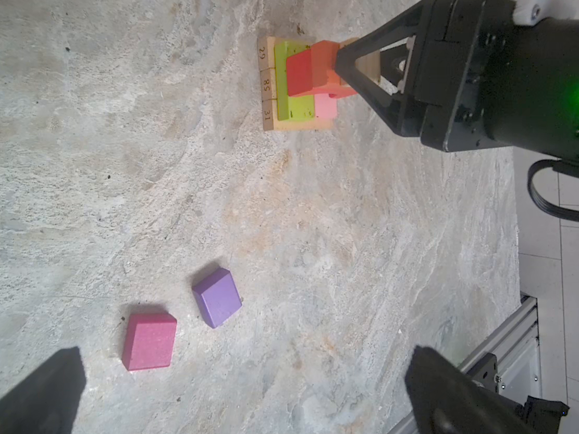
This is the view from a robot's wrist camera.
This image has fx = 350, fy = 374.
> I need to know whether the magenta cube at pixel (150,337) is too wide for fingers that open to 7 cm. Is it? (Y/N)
N
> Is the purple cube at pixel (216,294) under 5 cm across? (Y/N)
Y
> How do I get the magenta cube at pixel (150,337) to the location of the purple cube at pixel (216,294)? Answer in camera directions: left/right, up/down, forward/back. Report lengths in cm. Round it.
4 cm right, 2 cm up and 3 cm forward
